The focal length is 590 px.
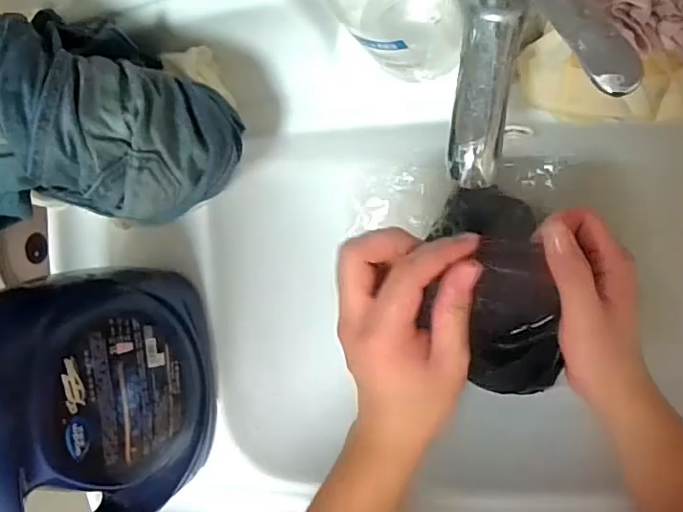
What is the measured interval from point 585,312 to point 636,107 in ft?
0.47

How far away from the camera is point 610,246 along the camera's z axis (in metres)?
0.34

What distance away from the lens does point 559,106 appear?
35.3cm

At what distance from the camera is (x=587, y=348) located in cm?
32.9

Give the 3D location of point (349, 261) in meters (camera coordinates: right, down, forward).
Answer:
(0.004, 0.003, 0.347)

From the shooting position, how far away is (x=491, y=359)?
40.4cm

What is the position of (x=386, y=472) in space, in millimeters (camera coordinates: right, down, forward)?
(25, 133, 347)

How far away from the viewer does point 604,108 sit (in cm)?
34.5

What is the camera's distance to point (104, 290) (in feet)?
1.31

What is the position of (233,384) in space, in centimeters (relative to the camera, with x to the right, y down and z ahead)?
(-9.6, 10.9, 50.0)

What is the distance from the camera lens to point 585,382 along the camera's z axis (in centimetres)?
34.3

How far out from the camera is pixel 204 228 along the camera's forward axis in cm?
49.0

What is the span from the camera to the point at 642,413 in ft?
1.09
